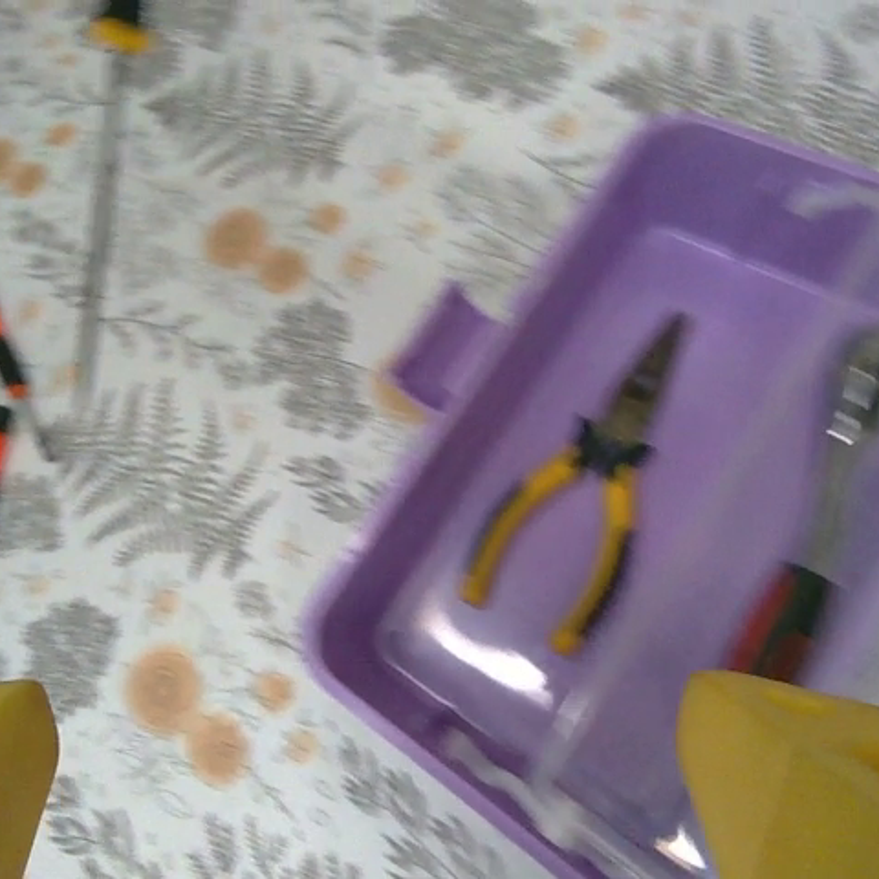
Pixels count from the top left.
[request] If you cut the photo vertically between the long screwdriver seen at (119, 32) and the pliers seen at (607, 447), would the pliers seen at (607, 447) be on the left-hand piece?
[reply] no
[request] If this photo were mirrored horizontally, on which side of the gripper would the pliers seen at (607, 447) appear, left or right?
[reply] left
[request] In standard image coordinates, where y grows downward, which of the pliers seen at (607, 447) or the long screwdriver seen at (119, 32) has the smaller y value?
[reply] the long screwdriver
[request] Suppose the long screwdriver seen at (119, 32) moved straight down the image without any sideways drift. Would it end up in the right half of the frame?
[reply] no
